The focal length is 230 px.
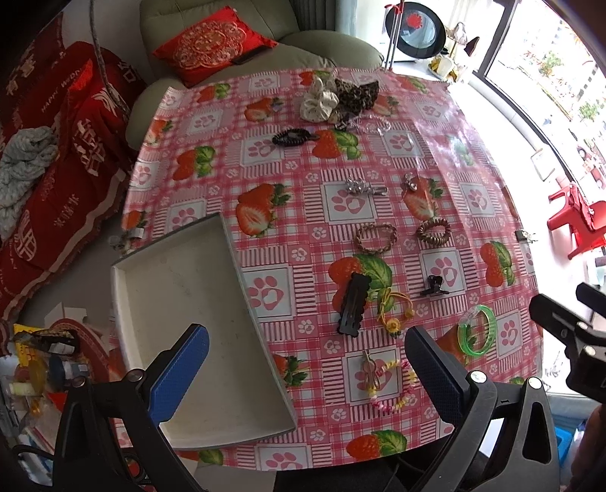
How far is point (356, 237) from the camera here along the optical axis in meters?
0.309

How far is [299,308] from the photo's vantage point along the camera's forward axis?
287 millimetres

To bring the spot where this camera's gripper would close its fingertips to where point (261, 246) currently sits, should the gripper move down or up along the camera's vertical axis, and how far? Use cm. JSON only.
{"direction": "up", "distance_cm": 5.1}

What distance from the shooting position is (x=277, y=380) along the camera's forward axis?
0.777 ft

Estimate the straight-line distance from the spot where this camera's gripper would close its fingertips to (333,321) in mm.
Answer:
161

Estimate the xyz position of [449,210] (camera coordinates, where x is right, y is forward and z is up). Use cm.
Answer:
(23.5, 32.3, 7.9)

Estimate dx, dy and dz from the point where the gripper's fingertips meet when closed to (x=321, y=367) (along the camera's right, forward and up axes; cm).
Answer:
(2.0, 13.5, -9.8)

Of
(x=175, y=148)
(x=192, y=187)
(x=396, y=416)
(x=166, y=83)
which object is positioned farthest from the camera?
(x=166, y=83)

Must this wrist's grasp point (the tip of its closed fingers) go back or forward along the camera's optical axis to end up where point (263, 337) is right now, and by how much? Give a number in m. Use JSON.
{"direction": "forward", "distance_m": 0.121}

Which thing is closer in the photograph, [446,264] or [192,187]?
[446,264]

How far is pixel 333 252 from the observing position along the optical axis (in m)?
0.308

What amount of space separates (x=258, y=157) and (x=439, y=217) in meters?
0.308

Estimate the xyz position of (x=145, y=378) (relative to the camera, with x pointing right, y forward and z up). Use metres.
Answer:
(-0.060, 0.064, -0.045)

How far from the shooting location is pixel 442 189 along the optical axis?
1.098 feet

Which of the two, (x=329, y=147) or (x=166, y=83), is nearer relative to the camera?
(x=329, y=147)

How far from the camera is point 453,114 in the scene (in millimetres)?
403

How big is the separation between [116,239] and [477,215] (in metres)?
0.661

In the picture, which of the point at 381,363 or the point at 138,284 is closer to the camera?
the point at 381,363

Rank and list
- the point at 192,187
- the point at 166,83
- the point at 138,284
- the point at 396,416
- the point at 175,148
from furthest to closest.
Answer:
1. the point at 166,83
2. the point at 175,148
3. the point at 192,187
4. the point at 138,284
5. the point at 396,416

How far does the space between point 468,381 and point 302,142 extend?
1.275ft

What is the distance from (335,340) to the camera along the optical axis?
0.900 feet

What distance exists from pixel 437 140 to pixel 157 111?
2.058 feet

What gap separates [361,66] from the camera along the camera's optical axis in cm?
59.7

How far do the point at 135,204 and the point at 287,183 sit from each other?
28.8 cm

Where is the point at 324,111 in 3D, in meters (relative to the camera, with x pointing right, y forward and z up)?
(0.034, 0.359, 0.266)

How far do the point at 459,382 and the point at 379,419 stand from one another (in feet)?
0.808

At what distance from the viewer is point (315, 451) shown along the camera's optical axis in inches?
9.00
